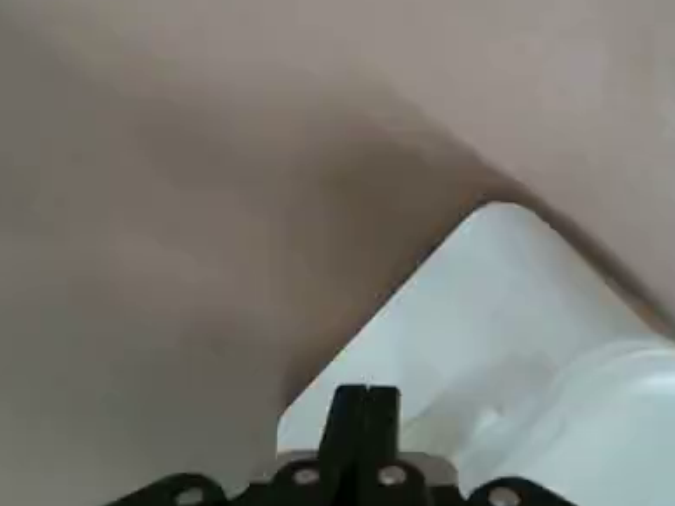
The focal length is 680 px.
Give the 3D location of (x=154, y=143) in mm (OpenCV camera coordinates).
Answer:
(-58, -35, 220)

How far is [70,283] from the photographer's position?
240 mm

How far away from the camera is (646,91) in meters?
0.222

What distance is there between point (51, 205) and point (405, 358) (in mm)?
124

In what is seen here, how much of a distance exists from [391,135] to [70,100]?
0.329 feet

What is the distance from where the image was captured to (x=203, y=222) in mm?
233

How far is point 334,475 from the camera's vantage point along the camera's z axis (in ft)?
0.388

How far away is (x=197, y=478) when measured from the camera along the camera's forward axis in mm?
114

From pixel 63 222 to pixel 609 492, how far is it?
18.3cm

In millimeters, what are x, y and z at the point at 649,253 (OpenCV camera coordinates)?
(121, 1, 252)

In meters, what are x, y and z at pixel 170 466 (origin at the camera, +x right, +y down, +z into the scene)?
(-0.065, 0.083, 0.279)

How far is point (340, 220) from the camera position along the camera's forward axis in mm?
236

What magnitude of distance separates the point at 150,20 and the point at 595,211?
16.5cm

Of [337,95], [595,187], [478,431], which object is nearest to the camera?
[478,431]

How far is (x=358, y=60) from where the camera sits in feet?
0.695

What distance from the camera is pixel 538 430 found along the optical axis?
0.465ft

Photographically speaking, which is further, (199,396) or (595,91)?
(199,396)

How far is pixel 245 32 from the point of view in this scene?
20.6 centimetres

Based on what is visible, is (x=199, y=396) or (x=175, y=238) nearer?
(x=175, y=238)

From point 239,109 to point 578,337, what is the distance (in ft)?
0.411

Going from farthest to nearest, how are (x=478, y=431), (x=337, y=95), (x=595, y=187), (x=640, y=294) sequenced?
(x=640, y=294) > (x=595, y=187) > (x=337, y=95) > (x=478, y=431)

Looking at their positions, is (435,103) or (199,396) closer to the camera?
(435,103)
